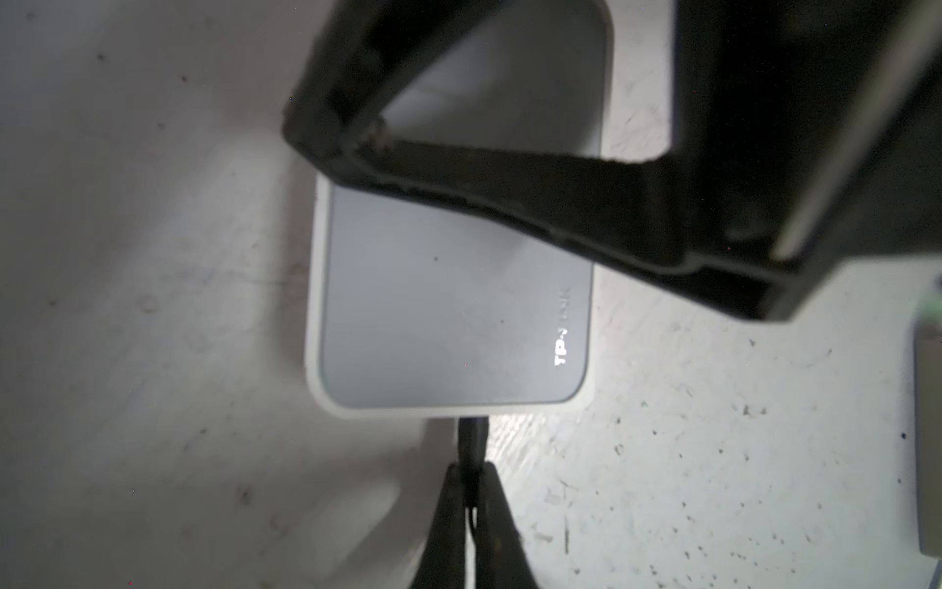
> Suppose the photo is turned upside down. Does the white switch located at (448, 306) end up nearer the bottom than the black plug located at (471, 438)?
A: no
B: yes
B: yes
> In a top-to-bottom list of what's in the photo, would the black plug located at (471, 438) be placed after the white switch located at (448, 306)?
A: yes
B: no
A: yes
